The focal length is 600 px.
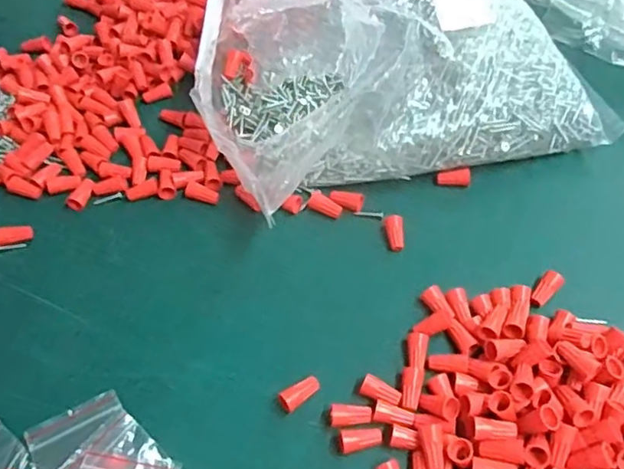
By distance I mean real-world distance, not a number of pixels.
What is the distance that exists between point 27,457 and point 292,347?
15.4 centimetres

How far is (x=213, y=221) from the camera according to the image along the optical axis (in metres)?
0.409

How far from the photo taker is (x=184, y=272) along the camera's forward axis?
390 millimetres

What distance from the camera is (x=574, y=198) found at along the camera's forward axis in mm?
400

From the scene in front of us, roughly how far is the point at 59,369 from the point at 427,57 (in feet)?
0.974

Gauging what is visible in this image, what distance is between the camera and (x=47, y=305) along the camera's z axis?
1.257ft

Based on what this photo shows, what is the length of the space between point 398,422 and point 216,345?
4.64 inches

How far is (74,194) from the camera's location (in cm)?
41.5

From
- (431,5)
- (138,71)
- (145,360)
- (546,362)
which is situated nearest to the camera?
(546,362)

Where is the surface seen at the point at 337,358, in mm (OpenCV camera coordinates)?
(15, 72, 350)

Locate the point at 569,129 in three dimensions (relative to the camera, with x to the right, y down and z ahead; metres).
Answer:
(0.175, -0.072, 0.404)

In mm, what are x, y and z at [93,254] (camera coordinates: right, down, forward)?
(-146, 14, 401)

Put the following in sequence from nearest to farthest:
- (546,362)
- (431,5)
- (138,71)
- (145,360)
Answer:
1. (546,362)
2. (145,360)
3. (431,5)
4. (138,71)

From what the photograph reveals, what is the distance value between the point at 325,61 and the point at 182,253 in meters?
0.155

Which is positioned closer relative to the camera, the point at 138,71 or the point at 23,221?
the point at 23,221

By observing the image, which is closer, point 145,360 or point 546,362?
point 546,362

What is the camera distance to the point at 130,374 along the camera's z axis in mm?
353

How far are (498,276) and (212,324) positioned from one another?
0.179 metres

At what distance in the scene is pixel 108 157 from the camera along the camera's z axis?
440mm

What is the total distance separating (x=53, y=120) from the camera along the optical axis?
0.448 meters

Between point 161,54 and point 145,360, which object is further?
point 161,54

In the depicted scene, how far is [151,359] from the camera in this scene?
0.360m

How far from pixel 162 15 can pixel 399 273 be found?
0.296m
